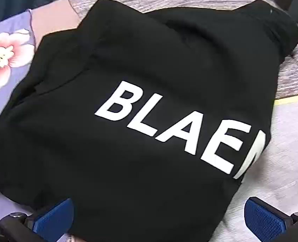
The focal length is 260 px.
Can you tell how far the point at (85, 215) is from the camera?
Approximately 24.4 cm.

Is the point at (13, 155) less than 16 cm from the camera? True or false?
false

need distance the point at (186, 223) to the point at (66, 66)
About 23.3 cm apart.

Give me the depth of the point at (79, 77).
Its depth is about 31.0 cm.

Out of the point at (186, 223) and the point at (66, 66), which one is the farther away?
It would be the point at (66, 66).

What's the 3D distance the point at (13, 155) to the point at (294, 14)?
That's roughly 226.1 cm.

